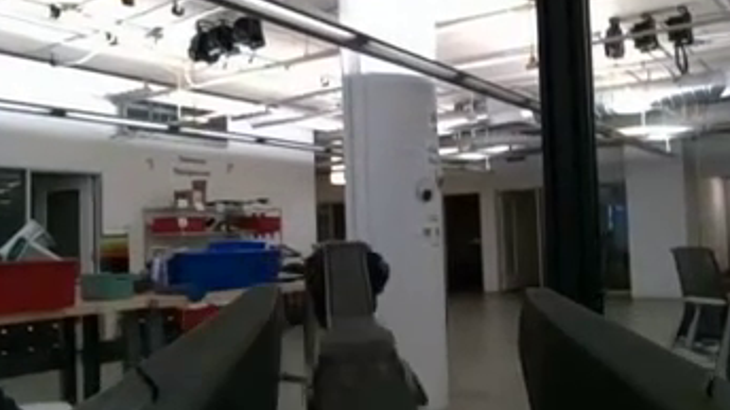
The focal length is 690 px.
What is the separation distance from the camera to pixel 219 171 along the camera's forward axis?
575.9 cm

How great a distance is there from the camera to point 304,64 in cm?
573.6

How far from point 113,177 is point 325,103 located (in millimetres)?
1862

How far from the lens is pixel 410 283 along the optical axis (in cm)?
457.1

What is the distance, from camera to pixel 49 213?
542.0 centimetres

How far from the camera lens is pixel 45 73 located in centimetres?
545.0

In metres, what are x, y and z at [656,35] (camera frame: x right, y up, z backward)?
(2.232, 1.302, -5.323)

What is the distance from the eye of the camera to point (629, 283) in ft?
17.03

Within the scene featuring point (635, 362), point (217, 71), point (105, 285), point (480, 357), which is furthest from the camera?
point (217, 71)

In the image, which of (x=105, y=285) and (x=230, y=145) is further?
(x=230, y=145)

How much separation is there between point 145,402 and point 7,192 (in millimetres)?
5973

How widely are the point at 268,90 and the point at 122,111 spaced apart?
122.5 centimetres

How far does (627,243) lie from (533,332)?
18.053 feet

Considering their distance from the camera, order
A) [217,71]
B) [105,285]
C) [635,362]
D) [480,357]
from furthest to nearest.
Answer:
[217,71] > [480,357] > [105,285] > [635,362]

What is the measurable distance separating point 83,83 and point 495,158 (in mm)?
3382

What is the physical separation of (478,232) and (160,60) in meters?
2.92

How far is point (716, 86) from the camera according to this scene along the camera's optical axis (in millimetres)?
5289

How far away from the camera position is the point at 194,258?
3.38 metres

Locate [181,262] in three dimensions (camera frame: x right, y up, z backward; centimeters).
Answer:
(-91.0, -28.3, -337.3)

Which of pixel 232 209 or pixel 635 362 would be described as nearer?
pixel 635 362

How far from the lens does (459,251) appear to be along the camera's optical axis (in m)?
5.32

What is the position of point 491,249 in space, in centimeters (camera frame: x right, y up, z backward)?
(95.7, -33.8, -529.4)
